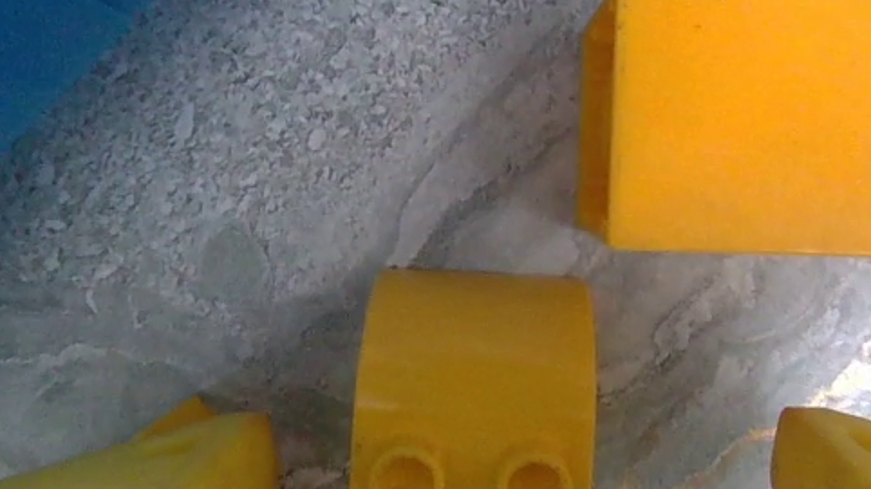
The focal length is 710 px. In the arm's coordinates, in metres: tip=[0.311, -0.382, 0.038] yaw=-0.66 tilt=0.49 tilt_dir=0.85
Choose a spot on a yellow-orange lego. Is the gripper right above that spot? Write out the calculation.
Yellow-orange lego: at (761, 112)
Where the gripper would land: (521, 451)
Offset right in the image ≈ 0.027 m
Offset up in the image ≈ 0.043 m
Image right, in the arm's axes = (cos(yaw), sin(yaw)) = (cos(-0.66), sin(-0.66)) = (0.790, -0.613)
Image up, in the arm's axes = (-sin(yaw), cos(yaw)) = (0.613, 0.790)
Move = offset right × image right + offset up × image up = 0.027 × (0.790, -0.613) + 0.043 × (0.613, 0.790) = (0.048, 0.017) m
New position = tip + move = (0.311, -0.382) + (0.048, 0.017) = (0.359, -0.365) m
Length of the move = √(0.048² + 0.017²) = 0.051 m
Lined up (within 0.02 m)? 0.051 ≥ 0.02, so no
